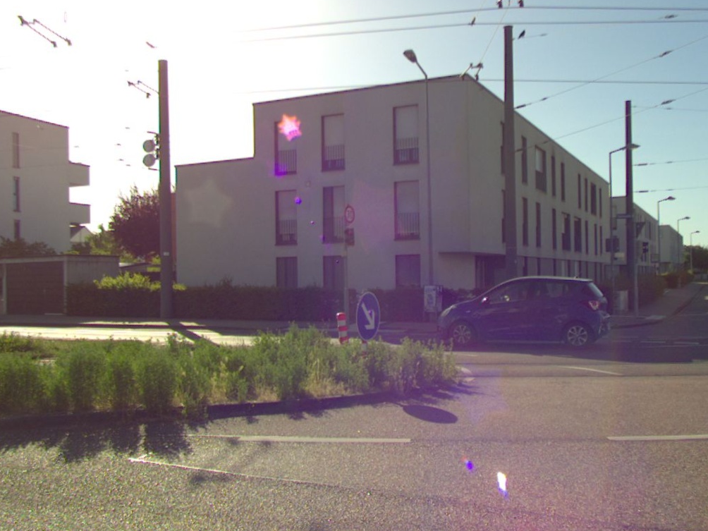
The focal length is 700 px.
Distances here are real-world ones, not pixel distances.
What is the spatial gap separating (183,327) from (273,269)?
247 inches

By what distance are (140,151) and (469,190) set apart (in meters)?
12.9

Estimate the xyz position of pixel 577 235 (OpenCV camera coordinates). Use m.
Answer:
(15.12, -2.01, 48.11)

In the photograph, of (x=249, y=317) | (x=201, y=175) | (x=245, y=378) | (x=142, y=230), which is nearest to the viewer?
(x=245, y=378)

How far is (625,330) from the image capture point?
13734 mm

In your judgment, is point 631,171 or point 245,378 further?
point 631,171

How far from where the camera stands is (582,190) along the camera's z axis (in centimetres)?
4910

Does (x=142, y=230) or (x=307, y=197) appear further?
(x=142, y=230)

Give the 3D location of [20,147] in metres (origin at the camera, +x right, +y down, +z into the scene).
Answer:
(-22.44, -7.70, 46.93)

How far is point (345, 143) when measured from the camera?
2882 centimetres

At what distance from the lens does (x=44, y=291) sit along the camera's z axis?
30.6m

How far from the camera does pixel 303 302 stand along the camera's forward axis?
2511 cm

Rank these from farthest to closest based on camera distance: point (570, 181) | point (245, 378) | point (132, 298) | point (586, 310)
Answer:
point (570, 181) > point (132, 298) > point (586, 310) > point (245, 378)

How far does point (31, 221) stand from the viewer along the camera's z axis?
1872 inches

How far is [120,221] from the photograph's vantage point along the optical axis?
3842 centimetres

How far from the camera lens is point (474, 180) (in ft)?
90.9

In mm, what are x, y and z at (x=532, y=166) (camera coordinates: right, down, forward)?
(9183, -4932, 36396)

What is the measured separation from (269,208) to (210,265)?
383 cm

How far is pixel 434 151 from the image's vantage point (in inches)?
1075

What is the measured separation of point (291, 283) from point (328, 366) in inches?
840

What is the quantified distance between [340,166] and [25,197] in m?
28.0

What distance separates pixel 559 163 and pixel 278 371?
37804mm

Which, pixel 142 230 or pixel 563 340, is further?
pixel 142 230
